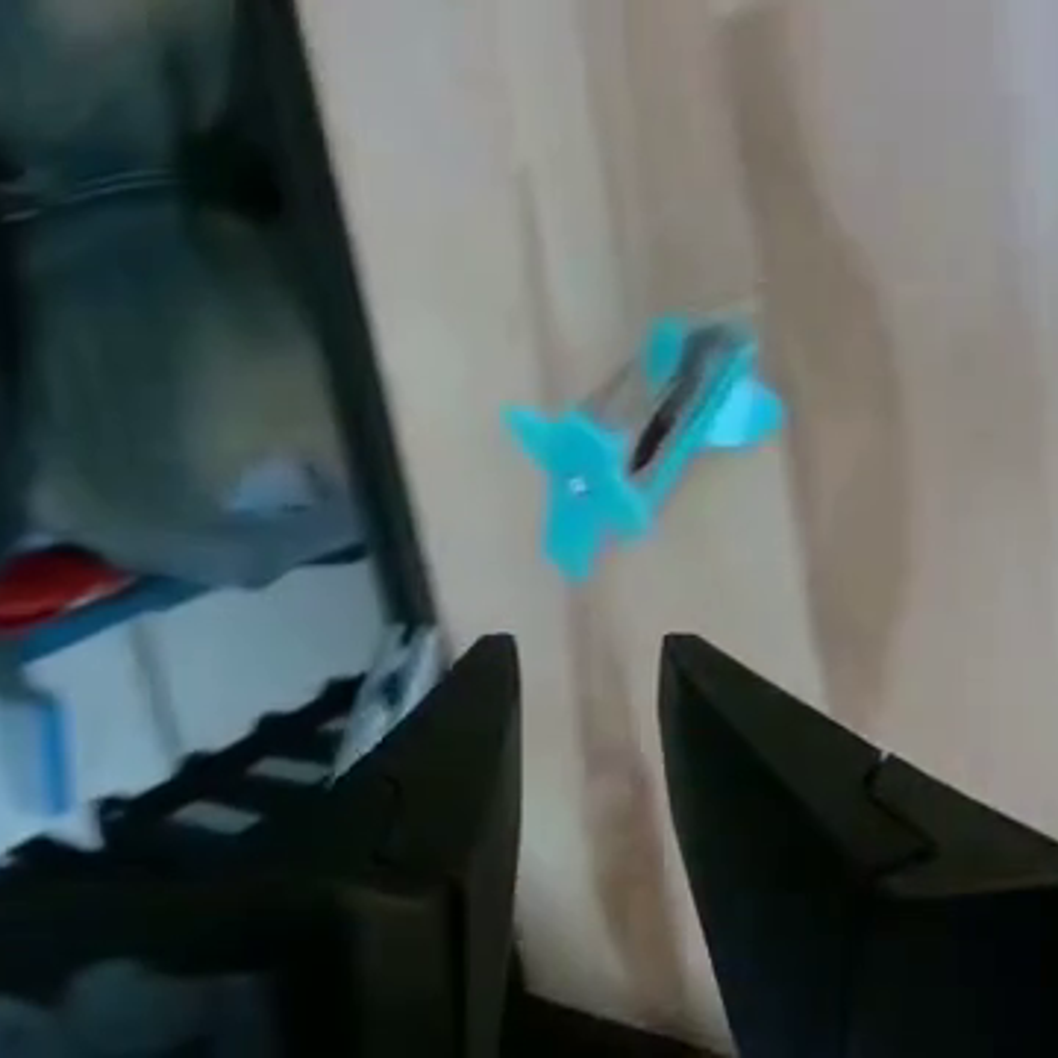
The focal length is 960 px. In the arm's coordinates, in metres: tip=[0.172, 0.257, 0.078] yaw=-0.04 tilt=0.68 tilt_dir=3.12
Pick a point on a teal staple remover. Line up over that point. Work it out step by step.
Teal staple remover: at (683, 401)
Going straight down, the gripper lands at: (902, 480)
Offset right in the picture ≈ -0.039 m
Offset up in the picture ≈ 0.011 m
Picture right, in the arm's axes = (cos(yaw), sin(yaw)) = (cos(-0.04), sin(-0.04)) = (0.999, -0.040)
Picture up, in the arm's axes = (-sin(yaw), cos(yaw)) = (0.040, 0.999)
Move = offset right · picture right + offset up · picture up = -0.039 · (0.999, -0.040) + 0.011 · (0.040, 0.999) = (-0.039, 0.013) m
Goal = tip + move = (0.172, 0.257) + (-0.039, 0.013) = (0.133, 0.270) m
Length of the move = √((-0.039)² + 0.013²) = 0.041 m
Lined up before moving (within 0.02 m)? 0.041 ≥ 0.02, so no
